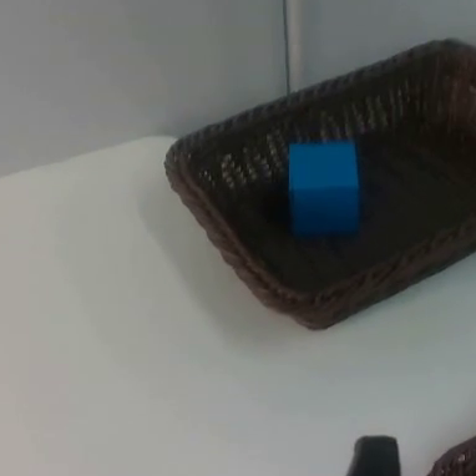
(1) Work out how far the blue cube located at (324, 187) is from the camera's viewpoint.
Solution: 54.1 cm.
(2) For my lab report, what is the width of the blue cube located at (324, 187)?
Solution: 5.0 cm.
